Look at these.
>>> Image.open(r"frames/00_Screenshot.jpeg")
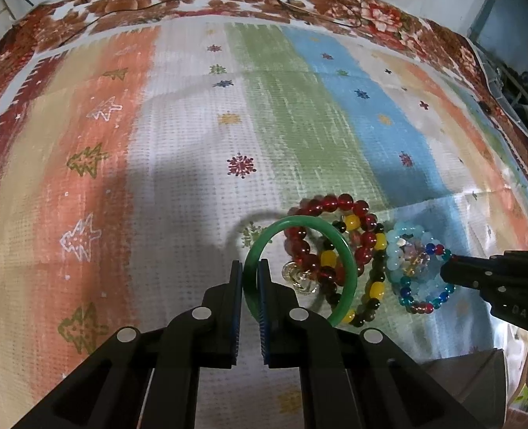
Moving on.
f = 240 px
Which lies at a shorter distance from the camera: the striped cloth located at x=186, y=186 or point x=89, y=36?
striped cloth located at x=186, y=186

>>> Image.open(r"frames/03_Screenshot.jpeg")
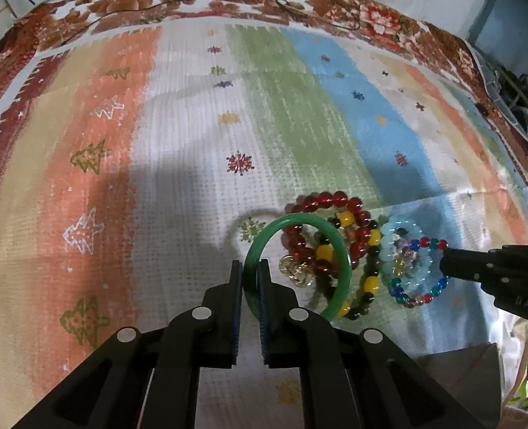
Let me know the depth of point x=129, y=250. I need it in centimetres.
14.7

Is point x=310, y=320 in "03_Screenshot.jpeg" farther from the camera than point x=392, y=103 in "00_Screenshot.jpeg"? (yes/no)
no

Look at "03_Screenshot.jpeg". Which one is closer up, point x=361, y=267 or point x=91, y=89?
point x=361, y=267

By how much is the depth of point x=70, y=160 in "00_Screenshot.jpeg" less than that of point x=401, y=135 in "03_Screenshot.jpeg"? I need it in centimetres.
11.0

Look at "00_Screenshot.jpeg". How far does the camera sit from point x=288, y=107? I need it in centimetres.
23.9

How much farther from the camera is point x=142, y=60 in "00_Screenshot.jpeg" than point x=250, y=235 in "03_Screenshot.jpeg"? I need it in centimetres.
7.4

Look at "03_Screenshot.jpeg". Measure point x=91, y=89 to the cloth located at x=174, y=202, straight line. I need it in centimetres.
20.9

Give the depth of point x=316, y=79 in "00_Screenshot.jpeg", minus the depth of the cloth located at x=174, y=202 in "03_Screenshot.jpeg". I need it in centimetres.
11.2

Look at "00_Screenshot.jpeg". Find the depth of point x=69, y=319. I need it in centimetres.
11.1

